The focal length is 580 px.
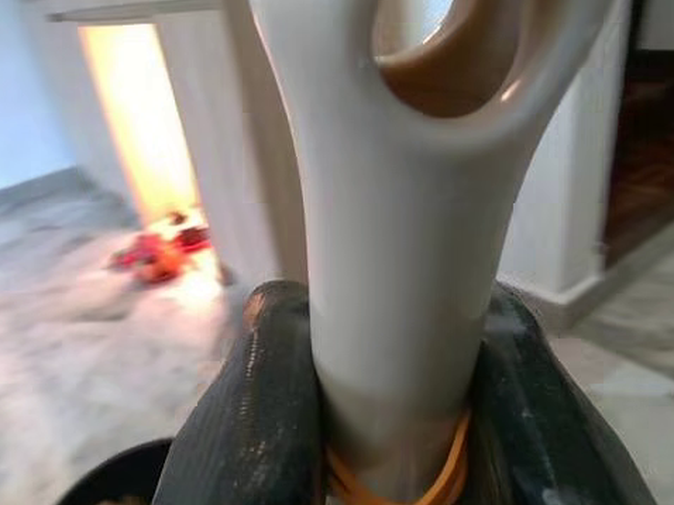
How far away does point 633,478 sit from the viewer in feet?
0.188

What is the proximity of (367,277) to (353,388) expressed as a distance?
15 millimetres

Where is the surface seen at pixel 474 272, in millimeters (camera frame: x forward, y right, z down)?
(61, 15, 2)

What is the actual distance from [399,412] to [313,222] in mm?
25

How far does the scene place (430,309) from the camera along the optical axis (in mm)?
61

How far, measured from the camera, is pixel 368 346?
0.208ft

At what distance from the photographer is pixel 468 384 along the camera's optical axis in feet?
0.230

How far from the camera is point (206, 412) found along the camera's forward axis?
6.3 cm

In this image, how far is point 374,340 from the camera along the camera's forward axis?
0.207ft

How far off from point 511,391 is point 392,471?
0.070 ft

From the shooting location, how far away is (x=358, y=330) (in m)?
0.063

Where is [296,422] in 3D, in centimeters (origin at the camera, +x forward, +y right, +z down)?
(6.0, -0.4, 1.8)

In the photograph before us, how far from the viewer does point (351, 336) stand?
0.209 feet

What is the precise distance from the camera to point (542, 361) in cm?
6.3

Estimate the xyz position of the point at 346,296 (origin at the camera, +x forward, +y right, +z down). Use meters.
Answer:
(0.062, 0.001, 0.005)
